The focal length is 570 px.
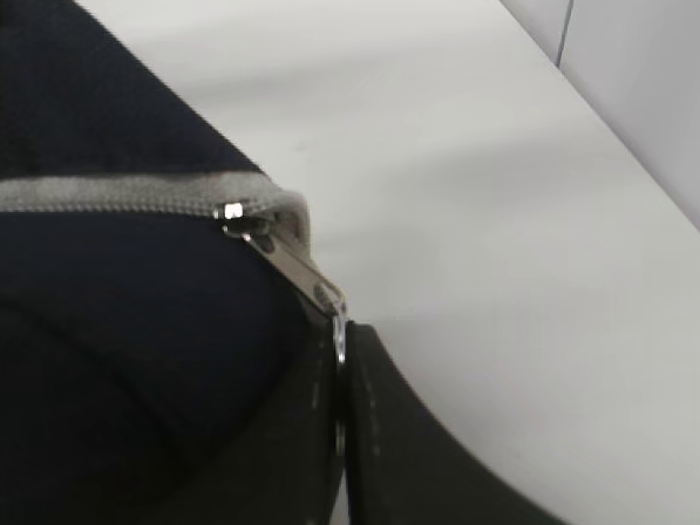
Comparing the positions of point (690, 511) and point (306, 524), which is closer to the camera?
point (306, 524)

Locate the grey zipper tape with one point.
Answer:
[97,195]

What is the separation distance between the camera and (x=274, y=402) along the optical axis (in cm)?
8.8

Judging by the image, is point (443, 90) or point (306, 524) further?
point (443, 90)

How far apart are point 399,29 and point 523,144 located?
168 millimetres

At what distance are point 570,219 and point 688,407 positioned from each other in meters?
0.116

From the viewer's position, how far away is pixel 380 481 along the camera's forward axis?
6.9 cm

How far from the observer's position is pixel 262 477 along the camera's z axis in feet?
0.229

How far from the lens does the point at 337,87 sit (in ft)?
1.405

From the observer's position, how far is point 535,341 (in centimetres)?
28.3

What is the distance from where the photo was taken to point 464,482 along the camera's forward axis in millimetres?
68

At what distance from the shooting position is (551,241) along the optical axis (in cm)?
32.1

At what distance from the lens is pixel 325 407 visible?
8.9 centimetres

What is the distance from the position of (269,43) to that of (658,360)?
369mm

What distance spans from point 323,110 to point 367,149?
5.5cm

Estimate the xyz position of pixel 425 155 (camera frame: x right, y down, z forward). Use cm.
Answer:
(4.9, -7.0, 37.4)

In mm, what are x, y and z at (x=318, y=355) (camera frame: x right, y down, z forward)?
(-6, 17, 103)

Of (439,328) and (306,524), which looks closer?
(306,524)
